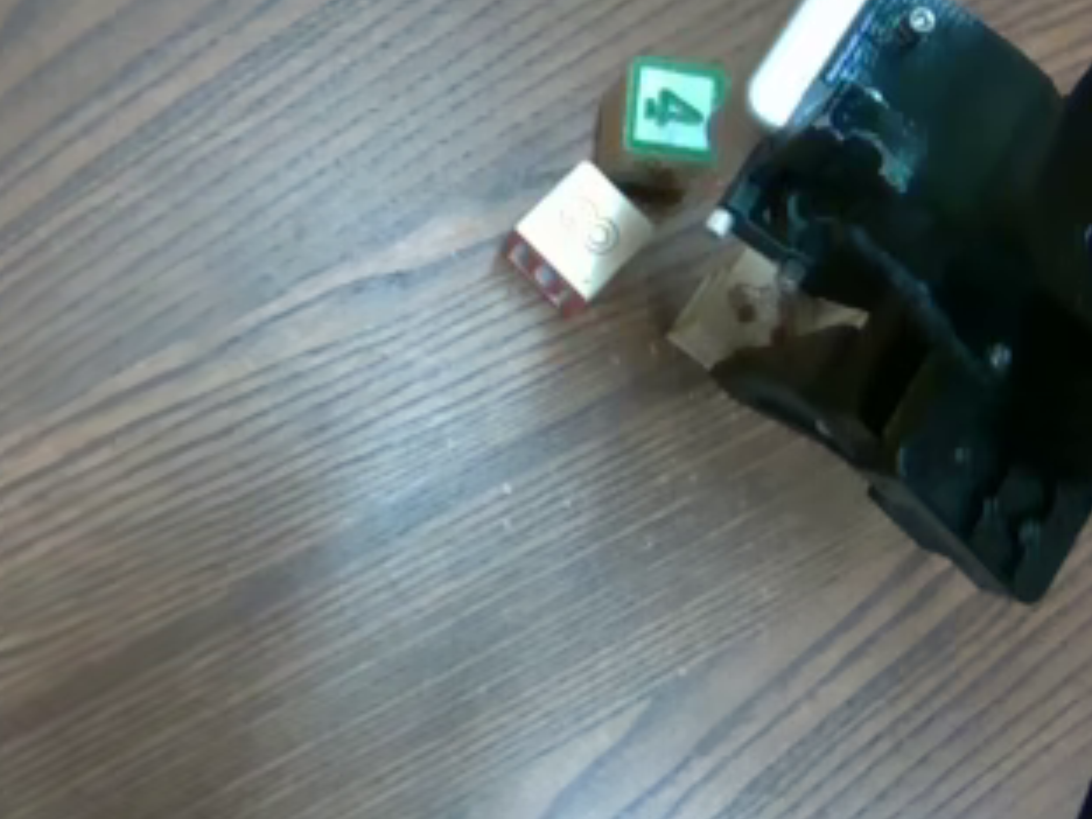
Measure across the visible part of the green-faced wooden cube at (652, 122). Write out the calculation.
True span ≈ 3.4 cm
Opposite edges: (604, 117), (718, 131)
Apparent span = √((718 - 604)² + (131 - 117)²) = 115 px
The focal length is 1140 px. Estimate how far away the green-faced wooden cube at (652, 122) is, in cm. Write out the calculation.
Distance = focal length × true span / apparent span = 1140 × 3.4 / 115 = 33.7 cm
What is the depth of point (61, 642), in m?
0.334
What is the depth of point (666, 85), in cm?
33.6
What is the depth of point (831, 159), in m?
0.211
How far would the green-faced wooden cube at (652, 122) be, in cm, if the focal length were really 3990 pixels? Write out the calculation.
Distance = focal length × true span / apparent span = 3990 × 3.4 / 115 = 118.0 cm
